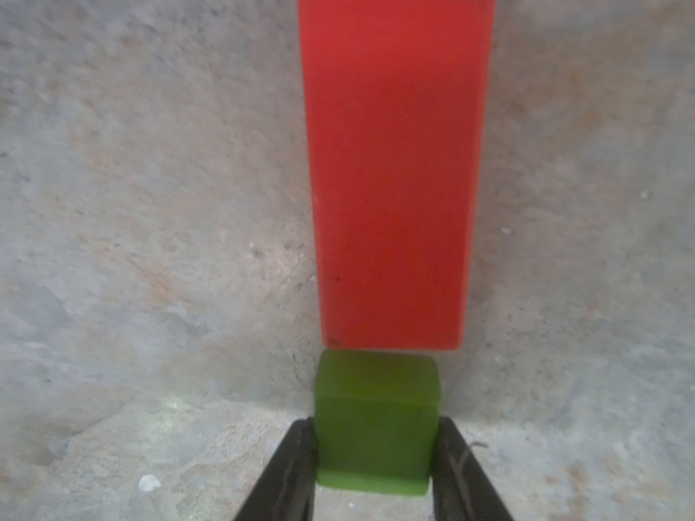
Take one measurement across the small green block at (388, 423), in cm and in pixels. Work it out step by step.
Actual span ≈ 2.9 cm
Edges: (314, 416), (437, 428)
Apparent span = √((437 - 314)² + (428 - 416)²) = 124 px
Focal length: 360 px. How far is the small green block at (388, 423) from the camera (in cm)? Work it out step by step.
Depth = focal length × actual span / apparent span = 360 × 2.9 / 124 = 8.4 cm
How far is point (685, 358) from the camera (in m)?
0.090
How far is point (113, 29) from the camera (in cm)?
7.1
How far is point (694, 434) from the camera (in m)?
0.098
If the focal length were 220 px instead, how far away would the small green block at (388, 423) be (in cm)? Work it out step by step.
Depth = focal length × actual span / apparent span = 220 × 2.9 / 124 = 5.1 cm
